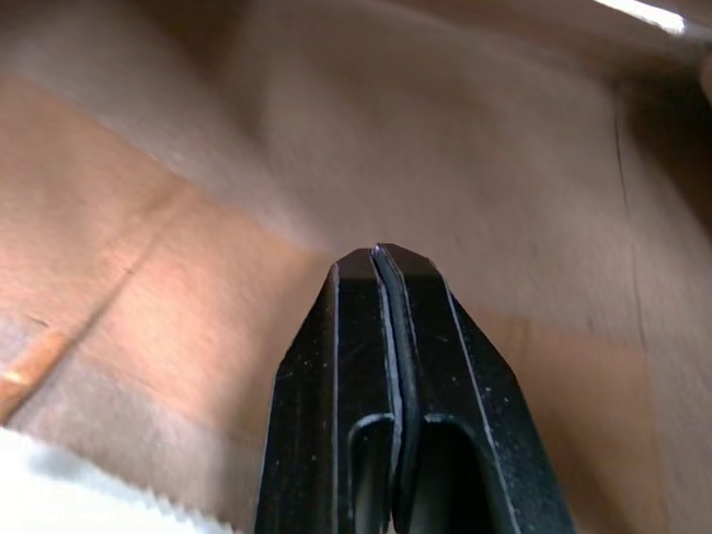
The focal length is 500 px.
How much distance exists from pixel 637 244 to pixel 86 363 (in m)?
0.125

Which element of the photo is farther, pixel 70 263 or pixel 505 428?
pixel 70 263

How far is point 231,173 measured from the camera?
0.362 ft

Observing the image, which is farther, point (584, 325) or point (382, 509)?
point (584, 325)

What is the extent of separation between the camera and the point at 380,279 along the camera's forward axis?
0.078 metres

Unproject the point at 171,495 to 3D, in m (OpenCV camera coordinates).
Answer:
(-0.028, 0.035, 0.076)

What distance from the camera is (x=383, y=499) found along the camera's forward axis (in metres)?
0.064

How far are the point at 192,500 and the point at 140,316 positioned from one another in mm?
32

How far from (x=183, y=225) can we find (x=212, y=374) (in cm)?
3.3

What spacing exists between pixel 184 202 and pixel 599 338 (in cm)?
9.2

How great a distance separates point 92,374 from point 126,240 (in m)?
0.027

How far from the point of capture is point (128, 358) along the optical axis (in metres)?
0.083

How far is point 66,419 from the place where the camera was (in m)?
0.077

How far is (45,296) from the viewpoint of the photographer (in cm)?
8.3

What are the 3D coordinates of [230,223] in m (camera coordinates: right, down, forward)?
(-0.027, -0.009, 0.105)

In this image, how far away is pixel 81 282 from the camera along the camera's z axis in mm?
87

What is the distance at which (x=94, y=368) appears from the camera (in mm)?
81

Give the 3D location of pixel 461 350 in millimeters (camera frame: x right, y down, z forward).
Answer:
(14, 11, 67)

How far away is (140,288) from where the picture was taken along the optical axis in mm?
91
